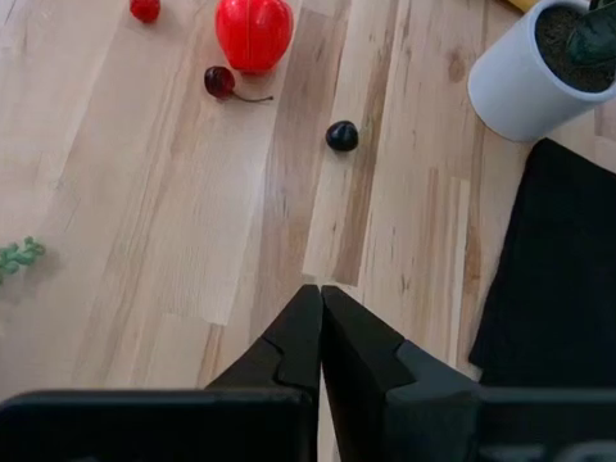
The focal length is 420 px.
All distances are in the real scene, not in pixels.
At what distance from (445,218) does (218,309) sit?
19.9cm

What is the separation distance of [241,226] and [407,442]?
25.9 centimetres

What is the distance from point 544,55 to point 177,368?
0.355 m

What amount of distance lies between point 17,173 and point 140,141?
83 mm

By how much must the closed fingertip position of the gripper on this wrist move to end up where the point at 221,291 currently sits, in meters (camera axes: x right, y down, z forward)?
(-0.065, 0.022, 0.176)

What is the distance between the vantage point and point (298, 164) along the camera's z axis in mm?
325

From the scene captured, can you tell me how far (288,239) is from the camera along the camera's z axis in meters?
0.309

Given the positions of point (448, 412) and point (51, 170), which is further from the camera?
point (51, 170)

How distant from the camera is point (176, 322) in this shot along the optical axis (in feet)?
0.896

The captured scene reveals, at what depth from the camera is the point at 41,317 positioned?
0.825 feet

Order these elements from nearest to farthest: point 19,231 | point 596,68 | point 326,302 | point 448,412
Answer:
point 448,412 → point 326,302 → point 19,231 → point 596,68

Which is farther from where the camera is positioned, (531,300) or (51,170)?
(531,300)

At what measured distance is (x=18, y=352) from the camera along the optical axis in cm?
24.3

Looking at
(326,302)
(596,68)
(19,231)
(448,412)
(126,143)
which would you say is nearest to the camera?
(448,412)

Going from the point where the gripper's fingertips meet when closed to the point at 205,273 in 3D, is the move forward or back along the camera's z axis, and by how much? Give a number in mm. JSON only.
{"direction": "forward", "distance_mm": 176}

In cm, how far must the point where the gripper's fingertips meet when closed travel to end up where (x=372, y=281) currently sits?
21.5

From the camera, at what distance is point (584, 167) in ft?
1.254

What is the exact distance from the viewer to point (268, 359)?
6.5 centimetres

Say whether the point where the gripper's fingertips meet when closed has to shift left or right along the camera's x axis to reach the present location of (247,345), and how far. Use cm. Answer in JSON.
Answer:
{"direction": "left", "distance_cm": 4.7}

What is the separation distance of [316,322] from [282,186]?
243 mm

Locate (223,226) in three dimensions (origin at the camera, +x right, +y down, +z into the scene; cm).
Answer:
(-6.1, -0.3, 29.8)

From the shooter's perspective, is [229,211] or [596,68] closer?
[229,211]

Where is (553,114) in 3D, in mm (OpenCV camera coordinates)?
(199, -94, 345)

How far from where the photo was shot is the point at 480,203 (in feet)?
1.192

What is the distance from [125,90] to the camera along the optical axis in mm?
301

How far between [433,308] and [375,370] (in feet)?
0.920

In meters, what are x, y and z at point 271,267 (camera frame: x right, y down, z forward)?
(-0.027, 0.026, 0.300)
